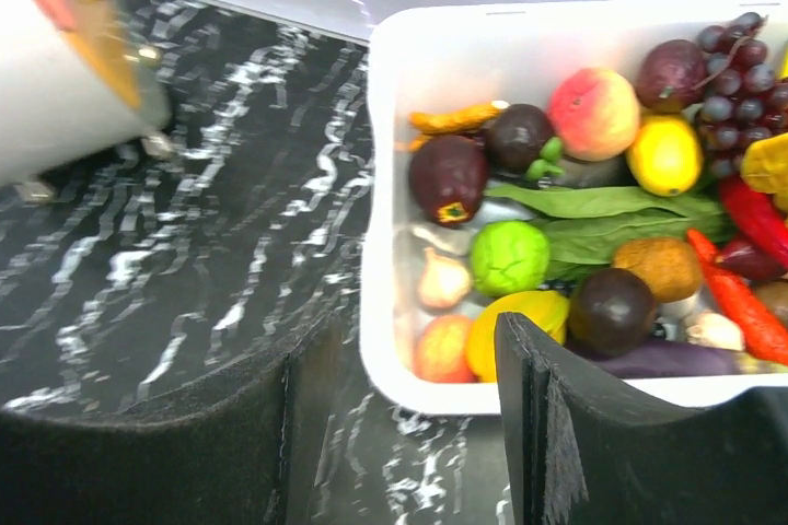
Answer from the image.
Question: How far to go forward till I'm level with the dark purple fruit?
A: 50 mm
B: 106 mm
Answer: B

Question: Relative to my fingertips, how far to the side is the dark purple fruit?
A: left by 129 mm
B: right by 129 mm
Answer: B

